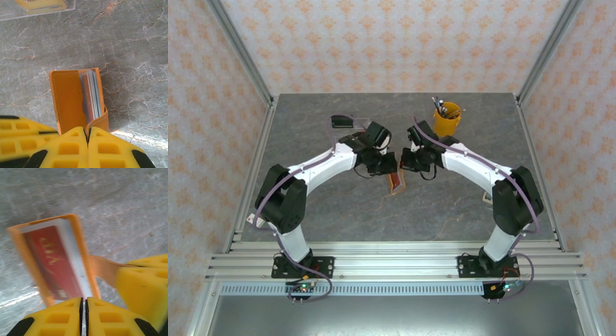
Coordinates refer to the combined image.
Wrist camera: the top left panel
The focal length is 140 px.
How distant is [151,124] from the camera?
16.9 cm

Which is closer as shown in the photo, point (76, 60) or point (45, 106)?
point (76, 60)

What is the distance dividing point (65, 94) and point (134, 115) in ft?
0.31

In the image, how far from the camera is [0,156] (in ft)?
0.24

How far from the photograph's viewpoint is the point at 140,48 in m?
0.16

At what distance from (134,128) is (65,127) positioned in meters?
0.09

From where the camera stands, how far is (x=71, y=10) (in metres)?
0.20

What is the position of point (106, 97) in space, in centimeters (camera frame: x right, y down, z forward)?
(3.2, 2.0, 19.4)

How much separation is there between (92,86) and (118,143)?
102 millimetres

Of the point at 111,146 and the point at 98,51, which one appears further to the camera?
the point at 98,51

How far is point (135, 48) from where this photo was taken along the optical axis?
166mm

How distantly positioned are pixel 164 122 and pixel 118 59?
0.10 metres

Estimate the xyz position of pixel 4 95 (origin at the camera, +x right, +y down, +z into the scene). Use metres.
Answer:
(-0.181, 0.025, 0.317)

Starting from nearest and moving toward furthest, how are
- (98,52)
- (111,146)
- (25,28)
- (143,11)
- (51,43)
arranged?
1. (111,146)
2. (143,11)
3. (98,52)
4. (51,43)
5. (25,28)

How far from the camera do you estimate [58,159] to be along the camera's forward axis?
0.06 meters

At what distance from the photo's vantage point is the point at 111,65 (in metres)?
0.18

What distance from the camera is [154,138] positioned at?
170 millimetres
